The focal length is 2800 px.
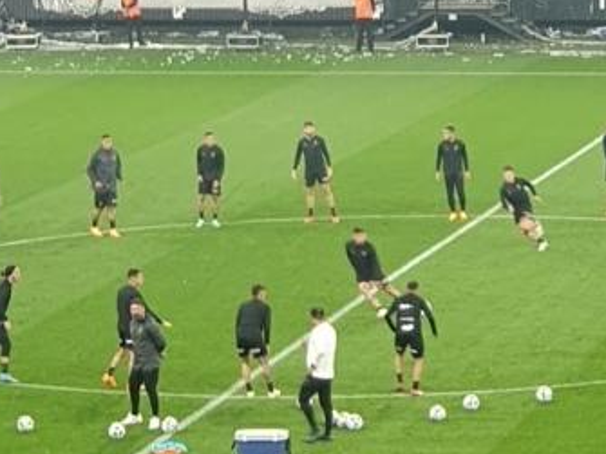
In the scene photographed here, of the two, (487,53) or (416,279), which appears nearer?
(416,279)

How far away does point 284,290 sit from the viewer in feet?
147

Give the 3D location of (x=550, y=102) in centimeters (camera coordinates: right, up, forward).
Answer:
(592, 298, 6692)

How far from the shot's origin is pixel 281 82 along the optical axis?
72114 mm

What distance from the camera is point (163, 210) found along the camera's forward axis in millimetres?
53098

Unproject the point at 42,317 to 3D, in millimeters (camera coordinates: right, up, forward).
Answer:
(-4023, -1397, 43343)

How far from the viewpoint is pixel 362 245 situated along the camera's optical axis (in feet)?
140

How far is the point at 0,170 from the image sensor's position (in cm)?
5861

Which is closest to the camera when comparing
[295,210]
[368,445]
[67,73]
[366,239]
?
[368,445]

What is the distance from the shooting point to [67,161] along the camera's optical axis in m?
59.4

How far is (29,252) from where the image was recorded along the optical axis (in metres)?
49.0

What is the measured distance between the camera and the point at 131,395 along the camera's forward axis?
36.0 m

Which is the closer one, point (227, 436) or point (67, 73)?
point (227, 436)

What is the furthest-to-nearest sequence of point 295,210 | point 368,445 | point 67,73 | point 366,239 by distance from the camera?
point 67,73 → point 295,210 → point 366,239 → point 368,445

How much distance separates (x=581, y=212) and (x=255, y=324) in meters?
15.7

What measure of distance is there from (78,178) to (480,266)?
1309 cm

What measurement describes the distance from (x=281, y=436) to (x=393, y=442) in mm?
1930

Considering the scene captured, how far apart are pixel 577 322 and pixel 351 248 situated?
12.1 feet

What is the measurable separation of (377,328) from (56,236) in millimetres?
10216

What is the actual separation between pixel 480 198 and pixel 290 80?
19725 millimetres

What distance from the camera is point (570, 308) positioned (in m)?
42.9

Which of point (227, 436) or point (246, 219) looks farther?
point (246, 219)

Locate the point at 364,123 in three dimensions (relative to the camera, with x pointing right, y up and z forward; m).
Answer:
(1.40, 2.34, 63.70)
